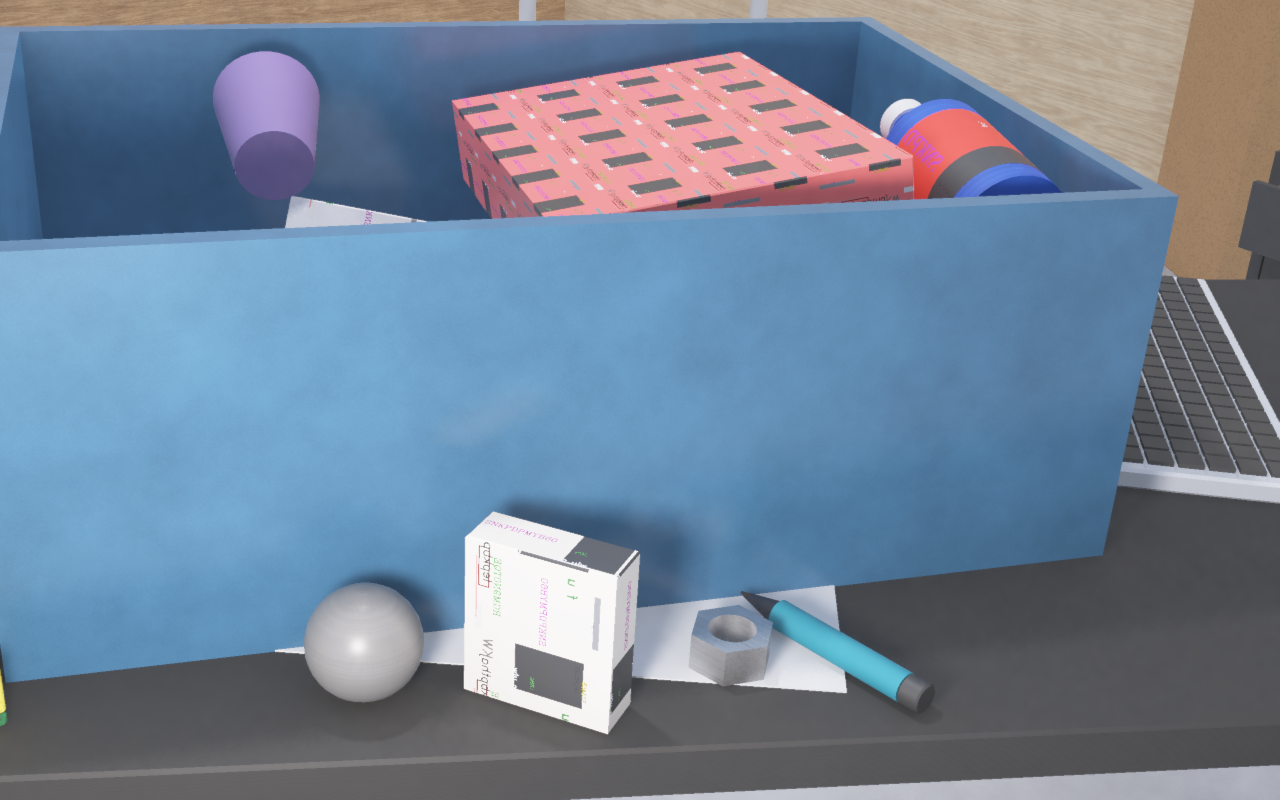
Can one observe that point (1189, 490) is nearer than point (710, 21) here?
Yes

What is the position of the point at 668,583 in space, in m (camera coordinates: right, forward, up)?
(0.015, 0.865, -0.098)

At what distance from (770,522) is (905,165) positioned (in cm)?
20.4

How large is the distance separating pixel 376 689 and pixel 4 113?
375 mm

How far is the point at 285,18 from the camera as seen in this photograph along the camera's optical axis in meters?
4.580

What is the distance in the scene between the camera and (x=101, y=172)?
106.9cm

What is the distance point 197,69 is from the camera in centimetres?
105.8

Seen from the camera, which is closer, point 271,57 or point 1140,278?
point 1140,278

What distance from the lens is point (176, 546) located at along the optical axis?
773 millimetres

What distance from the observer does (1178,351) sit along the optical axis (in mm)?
1179

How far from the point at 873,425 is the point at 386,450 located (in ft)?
0.845

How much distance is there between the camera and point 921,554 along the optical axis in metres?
0.906

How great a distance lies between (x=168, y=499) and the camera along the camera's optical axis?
761mm

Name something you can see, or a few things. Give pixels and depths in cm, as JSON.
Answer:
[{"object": "ball", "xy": [363, 642], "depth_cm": 74.9}, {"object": "cup", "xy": [269, 122], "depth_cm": 97.3}]

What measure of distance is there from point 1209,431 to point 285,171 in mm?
615

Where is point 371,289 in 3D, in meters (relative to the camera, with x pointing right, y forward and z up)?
(-0.123, 0.744, 0.051)

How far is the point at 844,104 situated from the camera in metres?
1.201

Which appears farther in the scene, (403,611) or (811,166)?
(811,166)
